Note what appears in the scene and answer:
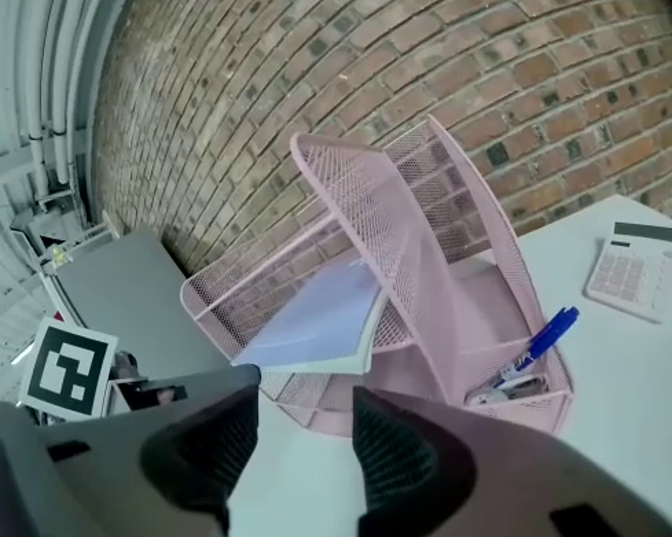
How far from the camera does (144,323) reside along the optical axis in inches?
23.95

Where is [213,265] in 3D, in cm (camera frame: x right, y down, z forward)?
(-16.7, -0.6, 25.6)

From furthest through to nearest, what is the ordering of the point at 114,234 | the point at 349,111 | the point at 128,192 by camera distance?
the point at 114,234, the point at 128,192, the point at 349,111

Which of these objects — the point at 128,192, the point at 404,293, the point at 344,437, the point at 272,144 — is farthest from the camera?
the point at 128,192

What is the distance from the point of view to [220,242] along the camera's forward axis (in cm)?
72.7

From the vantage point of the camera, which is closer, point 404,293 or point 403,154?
point 404,293

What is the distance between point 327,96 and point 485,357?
54.1 cm

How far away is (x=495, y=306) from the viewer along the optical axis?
0.910ft

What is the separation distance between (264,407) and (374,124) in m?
0.66

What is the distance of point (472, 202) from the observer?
407 millimetres

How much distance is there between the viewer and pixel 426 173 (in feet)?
1.36

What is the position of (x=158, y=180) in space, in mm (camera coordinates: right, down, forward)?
(-763, -414, 692)

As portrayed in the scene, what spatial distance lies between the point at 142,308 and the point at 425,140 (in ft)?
3.54

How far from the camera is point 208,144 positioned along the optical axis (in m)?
0.55

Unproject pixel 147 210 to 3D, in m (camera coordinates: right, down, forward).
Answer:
(-0.976, -0.334, 0.822)

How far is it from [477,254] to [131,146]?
1429 millimetres

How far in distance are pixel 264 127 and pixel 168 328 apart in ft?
2.76

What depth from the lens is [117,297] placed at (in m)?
0.55

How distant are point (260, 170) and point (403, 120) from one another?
15.14 inches

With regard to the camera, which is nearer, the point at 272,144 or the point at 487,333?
the point at 487,333

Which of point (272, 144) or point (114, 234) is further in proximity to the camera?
point (114, 234)

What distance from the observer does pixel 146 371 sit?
541mm

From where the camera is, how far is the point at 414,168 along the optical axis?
417 millimetres
